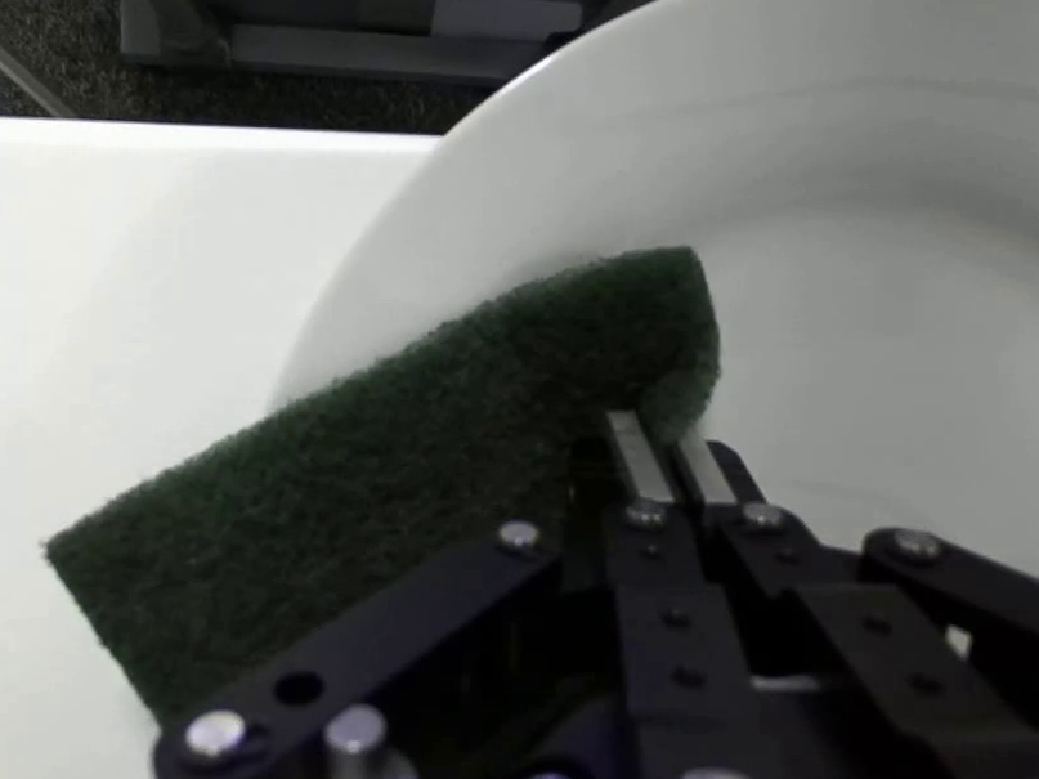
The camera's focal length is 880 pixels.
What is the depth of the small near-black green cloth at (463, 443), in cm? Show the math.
Actual span ≈ 13.1 cm
Opposite edges: (100, 634), (714, 313)
Span in the image = √((714 − 100)² + (634 − 313)²) = 693 px
Distance = focal length × actual span / span in the image = 880 × 13.1 / 693 = 16.6 cm
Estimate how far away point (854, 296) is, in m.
0.181
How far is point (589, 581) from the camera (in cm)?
11.8
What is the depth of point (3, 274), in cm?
16.9
